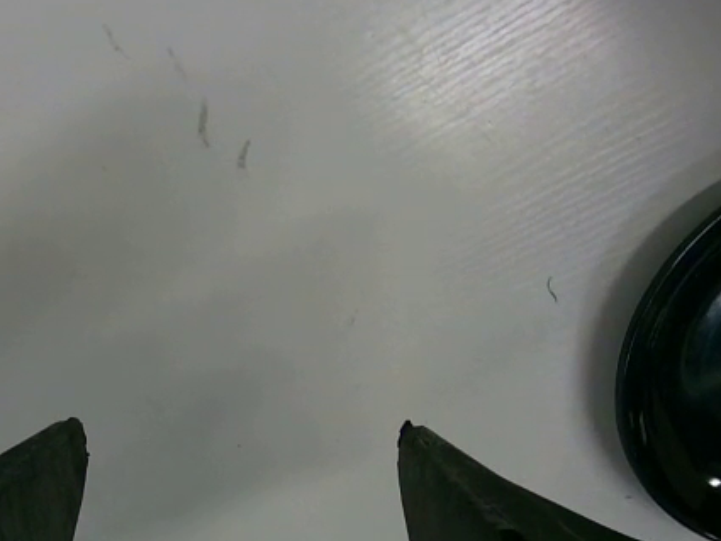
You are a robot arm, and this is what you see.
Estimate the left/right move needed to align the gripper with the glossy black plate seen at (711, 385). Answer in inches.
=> Right by 6.6 inches.
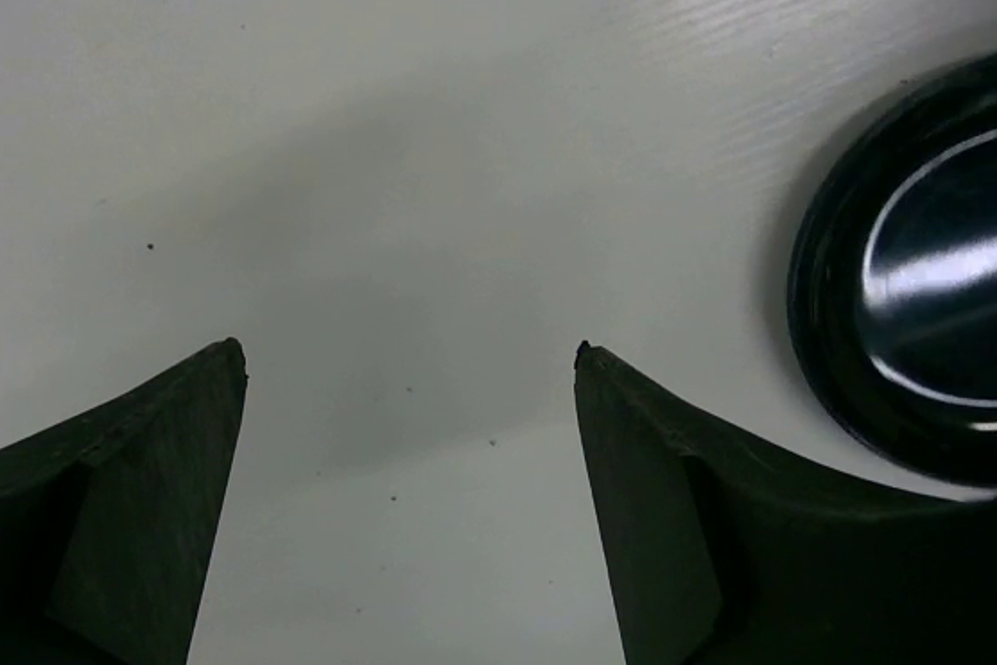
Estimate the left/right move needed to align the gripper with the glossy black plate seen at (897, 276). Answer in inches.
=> Right by 6.4 inches.
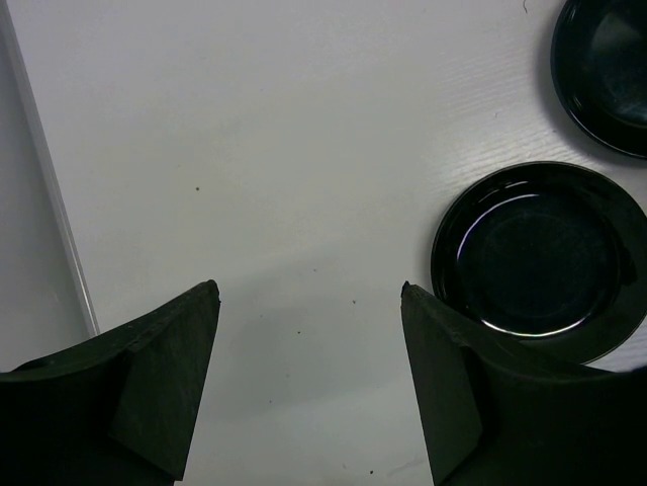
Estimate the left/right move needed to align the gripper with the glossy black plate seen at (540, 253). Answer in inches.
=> Right by 6.5 inches.
